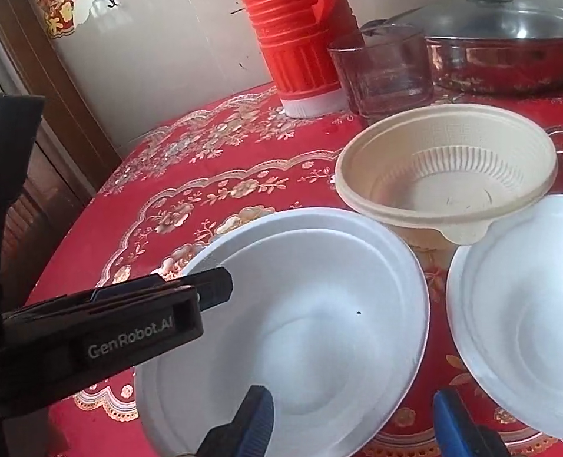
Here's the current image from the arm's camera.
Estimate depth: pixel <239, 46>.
61.3 centimetres, roughly.
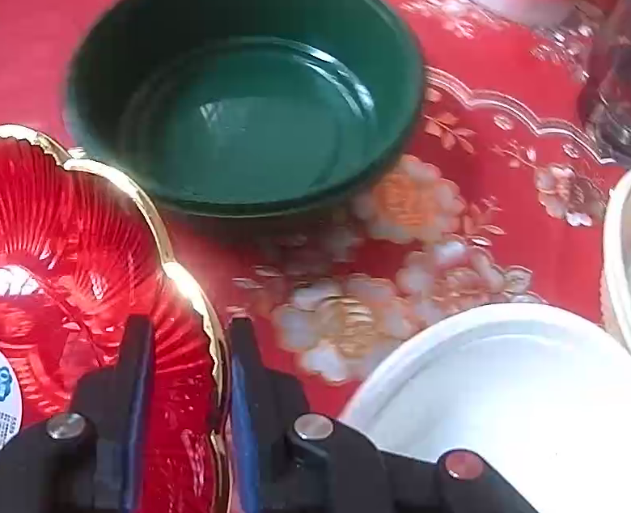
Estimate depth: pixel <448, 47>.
31.7 centimetres, roughly.
